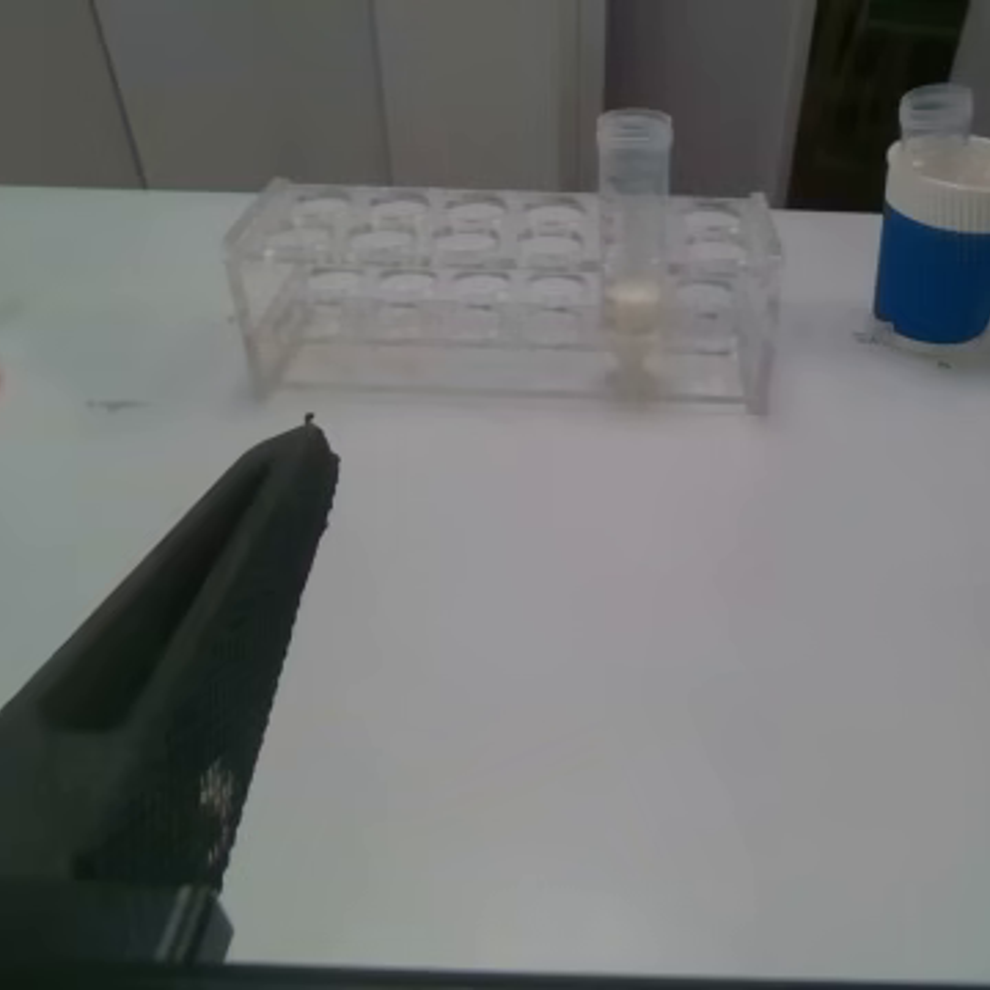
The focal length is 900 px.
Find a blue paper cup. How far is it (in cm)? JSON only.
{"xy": [969, 202], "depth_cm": 39.7}
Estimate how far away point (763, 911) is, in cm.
23.5
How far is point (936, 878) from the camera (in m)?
0.243
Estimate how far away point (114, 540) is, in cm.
33.8
